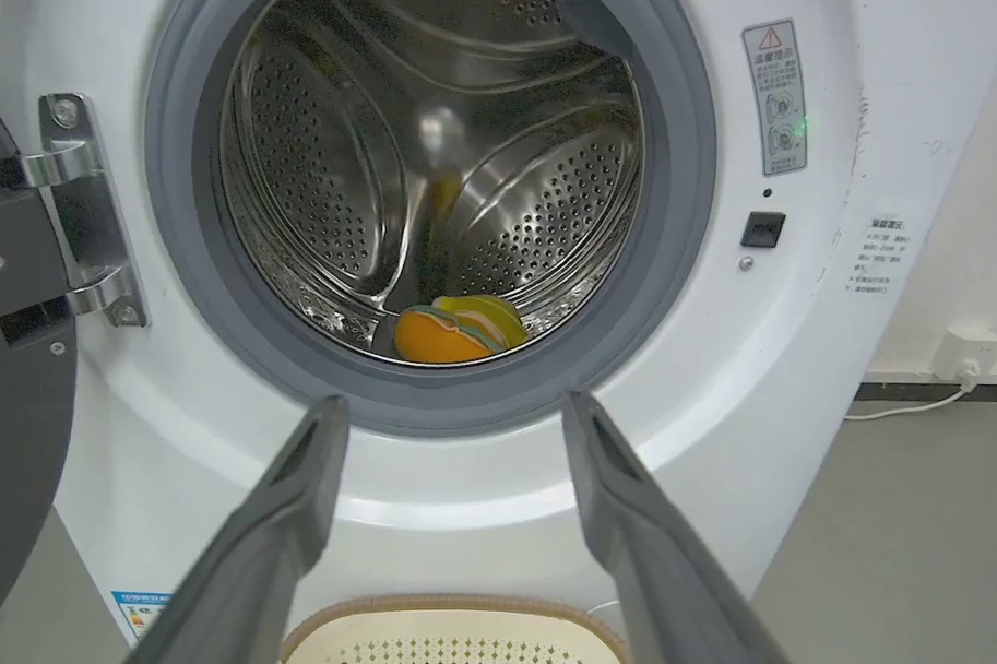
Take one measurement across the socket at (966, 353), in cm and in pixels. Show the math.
Actual size ≈ 10.9 cm
Opposite edges: (954, 380), (980, 327)
Size in pixels = √((980 - 954)² + (380 - 327)²) = 59 px
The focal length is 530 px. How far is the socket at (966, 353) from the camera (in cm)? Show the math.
Distance from the camera = focal length × actual size / size in pixels = 530 × 10.9 / 59 = 97.9 cm
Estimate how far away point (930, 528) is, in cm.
75.9
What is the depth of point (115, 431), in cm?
39.0
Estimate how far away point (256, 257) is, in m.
0.399
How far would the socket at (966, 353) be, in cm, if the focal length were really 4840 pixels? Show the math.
Distance from the camera = focal length × actual size / size in pixels = 4840 × 10.9 / 59 = 894.2 cm
